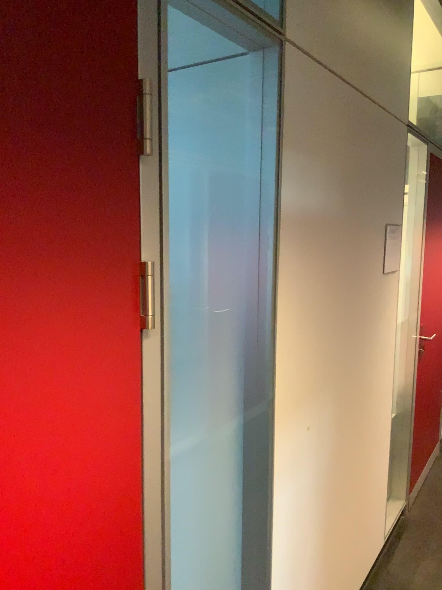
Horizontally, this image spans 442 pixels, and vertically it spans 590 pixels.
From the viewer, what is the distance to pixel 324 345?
1639mm

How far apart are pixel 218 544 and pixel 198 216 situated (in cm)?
103

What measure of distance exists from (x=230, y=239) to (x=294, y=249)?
186 millimetres

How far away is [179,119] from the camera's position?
1494 mm

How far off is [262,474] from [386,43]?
170cm

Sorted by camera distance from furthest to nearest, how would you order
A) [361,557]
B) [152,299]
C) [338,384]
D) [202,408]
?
[361,557] → [338,384] → [202,408] → [152,299]

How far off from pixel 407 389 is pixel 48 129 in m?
2.67

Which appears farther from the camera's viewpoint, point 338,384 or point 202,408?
point 338,384

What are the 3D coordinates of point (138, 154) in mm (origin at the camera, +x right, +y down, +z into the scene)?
(-141, -231, 843)

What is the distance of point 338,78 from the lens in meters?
1.57

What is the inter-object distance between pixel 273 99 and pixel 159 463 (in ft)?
2.95

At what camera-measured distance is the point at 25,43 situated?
65 cm

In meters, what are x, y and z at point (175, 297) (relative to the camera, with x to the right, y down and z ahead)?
(-0.14, 0.03, 1.53)

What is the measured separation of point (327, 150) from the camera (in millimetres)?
1526

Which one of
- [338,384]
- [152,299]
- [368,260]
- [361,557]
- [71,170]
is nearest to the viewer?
[71,170]

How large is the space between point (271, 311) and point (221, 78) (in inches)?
26.5

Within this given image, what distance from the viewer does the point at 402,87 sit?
2246 millimetres

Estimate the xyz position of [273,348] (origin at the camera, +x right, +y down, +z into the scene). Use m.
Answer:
(0.15, 0.16, 1.33)

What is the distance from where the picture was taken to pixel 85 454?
2.60 feet

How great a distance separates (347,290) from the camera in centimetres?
181

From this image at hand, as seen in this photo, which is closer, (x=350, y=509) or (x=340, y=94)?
(x=340, y=94)

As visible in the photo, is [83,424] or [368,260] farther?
[368,260]

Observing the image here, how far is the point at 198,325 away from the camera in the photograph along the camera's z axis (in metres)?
1.55
